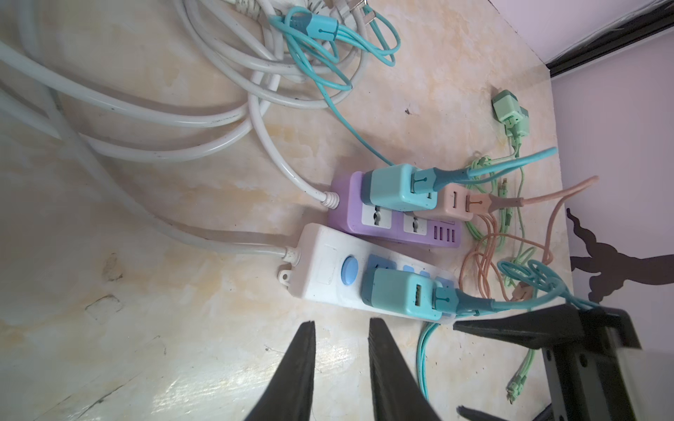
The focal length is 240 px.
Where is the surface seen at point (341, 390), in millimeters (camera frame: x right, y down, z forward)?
(1, 153, 202)

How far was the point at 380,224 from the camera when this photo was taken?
0.204 metres

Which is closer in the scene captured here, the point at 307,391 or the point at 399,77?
the point at 307,391

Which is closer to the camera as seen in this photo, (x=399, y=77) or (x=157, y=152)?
(x=157, y=152)

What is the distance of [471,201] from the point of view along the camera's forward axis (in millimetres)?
193

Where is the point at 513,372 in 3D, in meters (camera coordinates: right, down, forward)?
(0.266, 0.249, 0.364)

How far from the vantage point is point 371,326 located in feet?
0.283

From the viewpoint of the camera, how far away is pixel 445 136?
1.073 ft

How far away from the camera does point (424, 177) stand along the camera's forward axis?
15.4cm

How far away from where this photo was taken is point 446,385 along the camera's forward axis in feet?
0.908

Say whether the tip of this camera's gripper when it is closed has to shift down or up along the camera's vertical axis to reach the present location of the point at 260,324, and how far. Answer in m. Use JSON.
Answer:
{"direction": "down", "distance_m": 0.034}

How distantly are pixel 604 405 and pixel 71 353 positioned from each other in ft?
0.978

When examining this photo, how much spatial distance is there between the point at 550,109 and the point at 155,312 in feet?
2.773

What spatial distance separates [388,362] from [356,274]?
4.69 inches

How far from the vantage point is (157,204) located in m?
0.145

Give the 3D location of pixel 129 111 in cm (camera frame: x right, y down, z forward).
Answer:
(-11.5, -4.5, 12.8)

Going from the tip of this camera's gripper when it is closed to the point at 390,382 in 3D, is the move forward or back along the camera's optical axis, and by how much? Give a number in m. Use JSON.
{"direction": "back", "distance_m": 0.032}

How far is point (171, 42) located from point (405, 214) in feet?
0.708

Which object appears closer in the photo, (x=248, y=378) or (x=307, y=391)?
(x=307, y=391)

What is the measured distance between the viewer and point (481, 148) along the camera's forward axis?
0.379 meters

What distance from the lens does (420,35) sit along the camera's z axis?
0.319 m

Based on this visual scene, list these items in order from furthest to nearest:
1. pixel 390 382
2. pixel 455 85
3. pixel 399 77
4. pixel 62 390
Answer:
pixel 455 85, pixel 399 77, pixel 62 390, pixel 390 382

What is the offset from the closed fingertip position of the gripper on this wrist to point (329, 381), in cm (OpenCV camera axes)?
(-0.9, 9.1, 10.3)

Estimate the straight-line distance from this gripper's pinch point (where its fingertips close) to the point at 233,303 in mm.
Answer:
102

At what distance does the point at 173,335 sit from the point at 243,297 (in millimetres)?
42

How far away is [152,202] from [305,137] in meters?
0.118

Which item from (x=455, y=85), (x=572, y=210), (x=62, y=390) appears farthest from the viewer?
(x=572, y=210)
